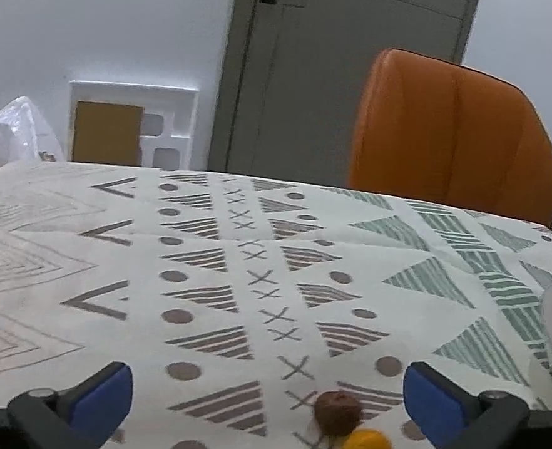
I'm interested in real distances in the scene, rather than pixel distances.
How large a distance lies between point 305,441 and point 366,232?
9.49 inches

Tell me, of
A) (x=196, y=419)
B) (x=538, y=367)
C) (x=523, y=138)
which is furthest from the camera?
(x=523, y=138)

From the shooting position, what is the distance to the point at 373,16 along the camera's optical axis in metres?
1.551

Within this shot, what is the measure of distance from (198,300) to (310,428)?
114mm

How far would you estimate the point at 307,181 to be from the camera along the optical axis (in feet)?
5.916

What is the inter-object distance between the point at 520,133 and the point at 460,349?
66.0 cm

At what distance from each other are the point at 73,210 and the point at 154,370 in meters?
0.196

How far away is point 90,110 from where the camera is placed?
1500 millimetres

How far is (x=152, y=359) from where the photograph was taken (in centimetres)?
24.3

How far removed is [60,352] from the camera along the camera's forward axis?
232 millimetres

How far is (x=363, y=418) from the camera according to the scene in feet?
0.771

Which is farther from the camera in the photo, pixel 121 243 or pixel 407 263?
pixel 407 263

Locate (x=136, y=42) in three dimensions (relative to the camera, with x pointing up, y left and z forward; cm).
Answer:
(62.7, 47.3, 147.5)

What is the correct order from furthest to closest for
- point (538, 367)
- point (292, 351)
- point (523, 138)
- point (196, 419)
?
point (523, 138)
point (538, 367)
point (292, 351)
point (196, 419)

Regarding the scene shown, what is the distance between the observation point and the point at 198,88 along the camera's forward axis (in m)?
1.585

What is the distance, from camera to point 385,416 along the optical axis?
0.786 feet

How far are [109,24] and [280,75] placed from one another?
0.626m

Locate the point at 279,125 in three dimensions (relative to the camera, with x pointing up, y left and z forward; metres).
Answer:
(0.362, -0.013, 1.693)

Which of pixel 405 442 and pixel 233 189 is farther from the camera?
pixel 233 189

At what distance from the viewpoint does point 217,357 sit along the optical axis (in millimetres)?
254

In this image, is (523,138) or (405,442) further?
(523,138)

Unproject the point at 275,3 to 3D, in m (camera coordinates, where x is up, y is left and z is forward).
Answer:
(0.758, 0.000, 1.484)

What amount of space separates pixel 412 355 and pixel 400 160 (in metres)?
0.485
